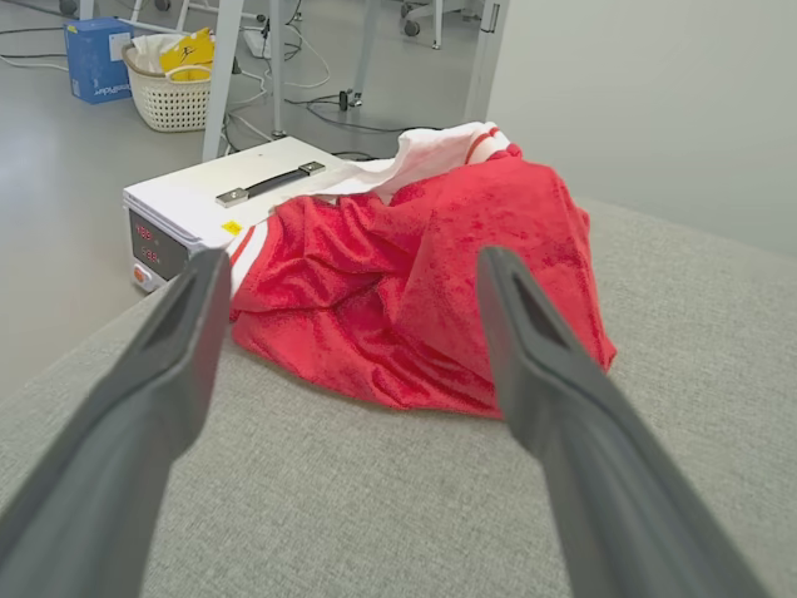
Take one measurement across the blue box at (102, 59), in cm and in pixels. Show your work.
Physical size ≈ 21.6 cm
Endpoints: (98, 17), (106, 102)
Apparent size = √((106 - 98)² + (102 - 17)²) = 85 px
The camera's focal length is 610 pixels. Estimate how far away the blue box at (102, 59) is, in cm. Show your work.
Depth = focal length × physical size / apparent size = 610 × 21.6 / 85 = 155.0 cm
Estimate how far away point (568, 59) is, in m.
0.70
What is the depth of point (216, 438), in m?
0.28
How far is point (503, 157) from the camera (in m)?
0.29
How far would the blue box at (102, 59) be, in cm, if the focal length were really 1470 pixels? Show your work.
Depth = focal length × physical size / apparent size = 1470 × 21.6 / 85 = 373.6 cm
